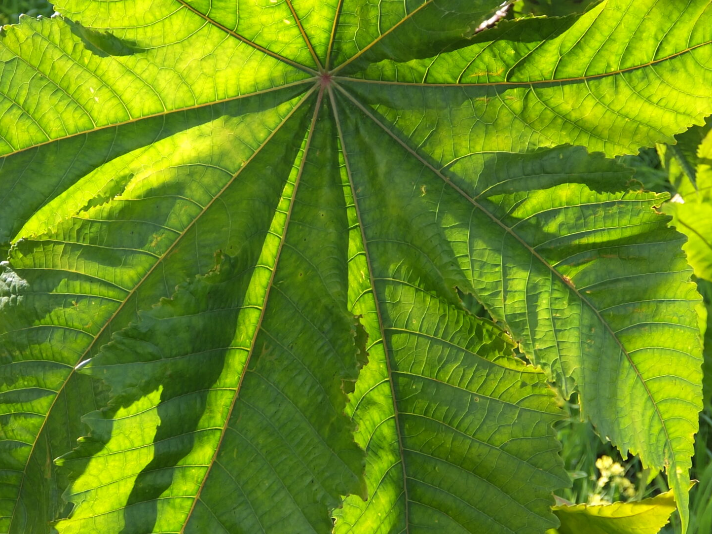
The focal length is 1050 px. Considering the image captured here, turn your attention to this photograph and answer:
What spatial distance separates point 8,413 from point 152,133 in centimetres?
18

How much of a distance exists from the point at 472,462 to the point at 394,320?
0.09 meters

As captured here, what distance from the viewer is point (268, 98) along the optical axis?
649mm

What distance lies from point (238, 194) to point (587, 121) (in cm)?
21

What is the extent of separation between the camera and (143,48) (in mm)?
609

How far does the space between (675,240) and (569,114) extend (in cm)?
10

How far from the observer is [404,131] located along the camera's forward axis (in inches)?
25.4

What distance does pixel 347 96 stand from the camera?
2.14ft

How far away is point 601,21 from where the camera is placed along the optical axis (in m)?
0.60

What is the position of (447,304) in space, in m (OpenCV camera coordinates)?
(0.05, 0.02, 0.62)

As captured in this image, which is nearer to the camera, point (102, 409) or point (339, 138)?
point (102, 409)

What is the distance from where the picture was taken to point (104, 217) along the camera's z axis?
59 cm

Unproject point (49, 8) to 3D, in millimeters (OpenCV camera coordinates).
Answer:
(-863, -730, 2892)

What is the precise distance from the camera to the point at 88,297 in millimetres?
589

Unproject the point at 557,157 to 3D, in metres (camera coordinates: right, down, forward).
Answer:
(0.11, -0.06, 0.60)

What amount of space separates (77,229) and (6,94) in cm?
9

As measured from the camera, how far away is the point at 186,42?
62cm

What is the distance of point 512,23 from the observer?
24.3 inches

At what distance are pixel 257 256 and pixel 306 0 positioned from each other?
6.1 inches
